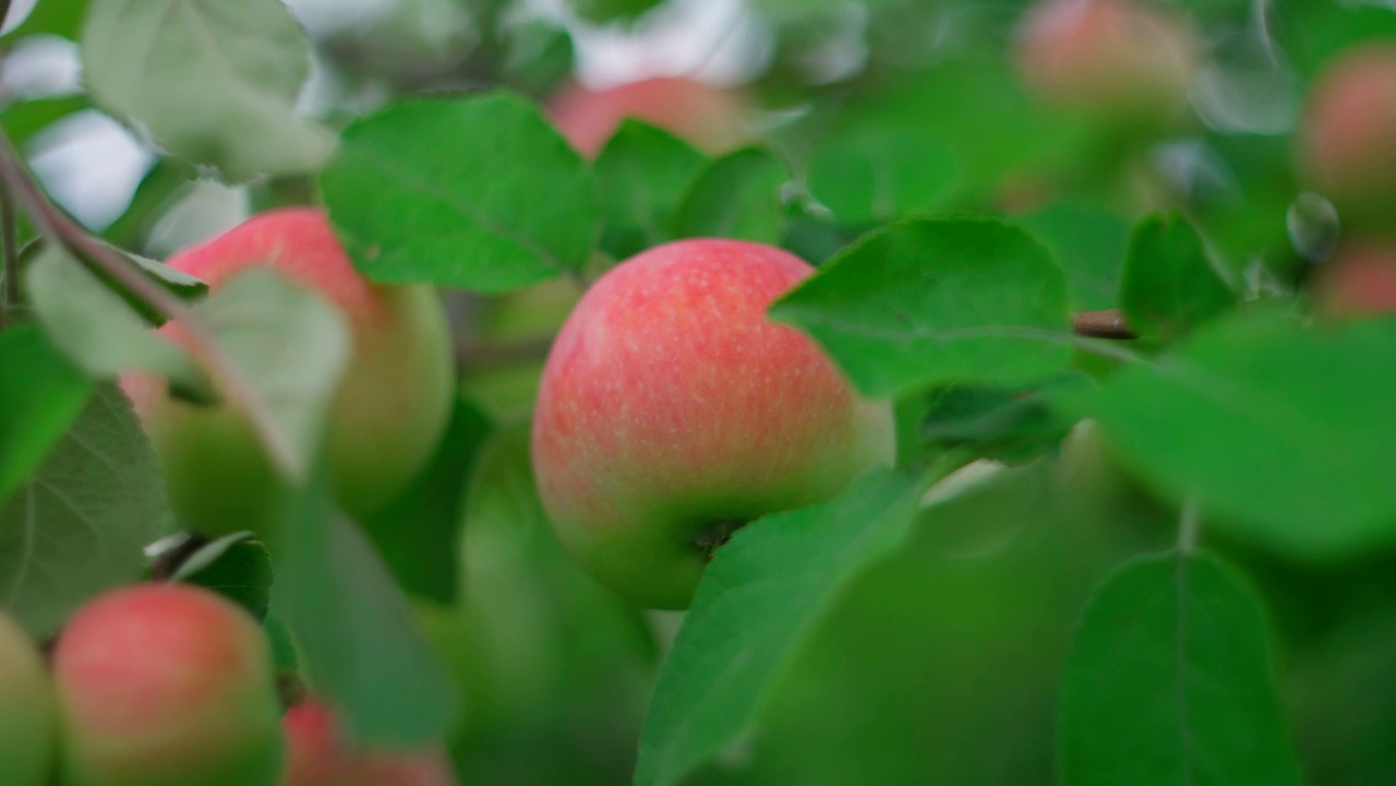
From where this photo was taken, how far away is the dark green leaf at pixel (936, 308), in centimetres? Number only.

33.1

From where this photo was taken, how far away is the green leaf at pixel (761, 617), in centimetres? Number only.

32.0

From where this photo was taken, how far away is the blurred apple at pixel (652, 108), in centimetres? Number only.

70.5

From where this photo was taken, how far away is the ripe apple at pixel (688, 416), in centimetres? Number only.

35.7

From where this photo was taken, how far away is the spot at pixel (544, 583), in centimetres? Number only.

72.1

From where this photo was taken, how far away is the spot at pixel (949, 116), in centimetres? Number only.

64.0

